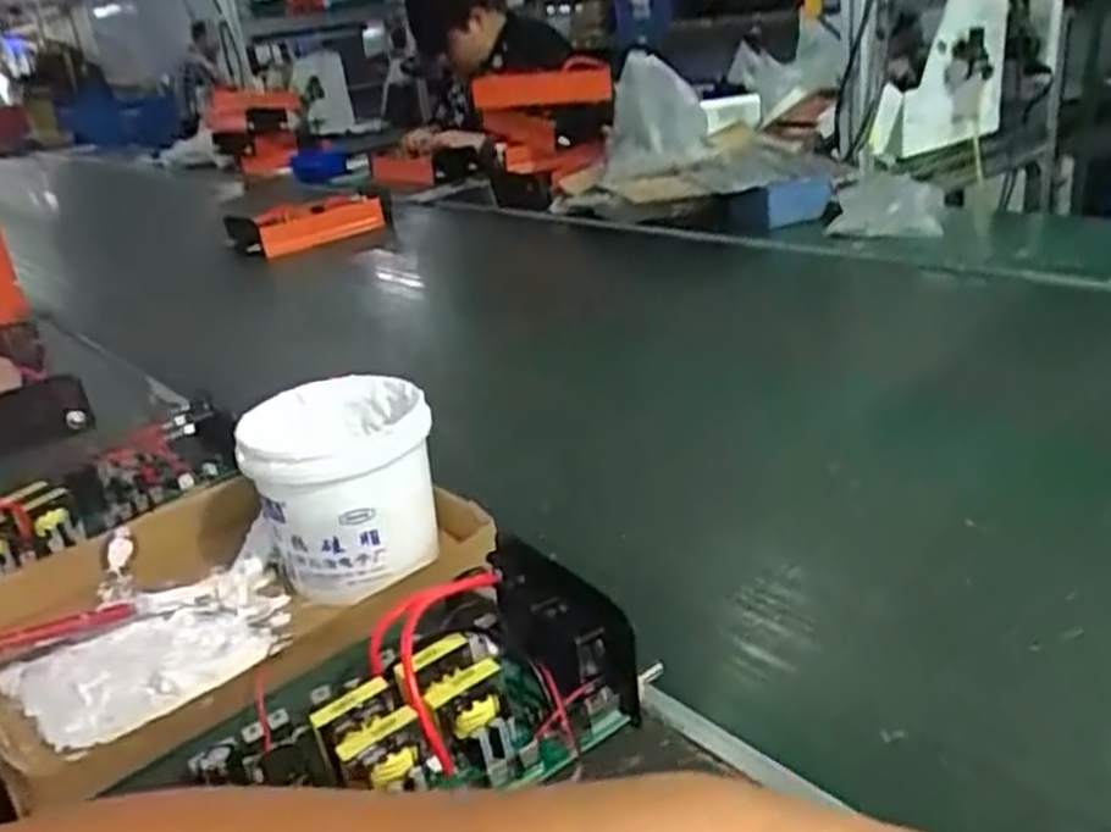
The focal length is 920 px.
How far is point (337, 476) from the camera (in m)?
0.592
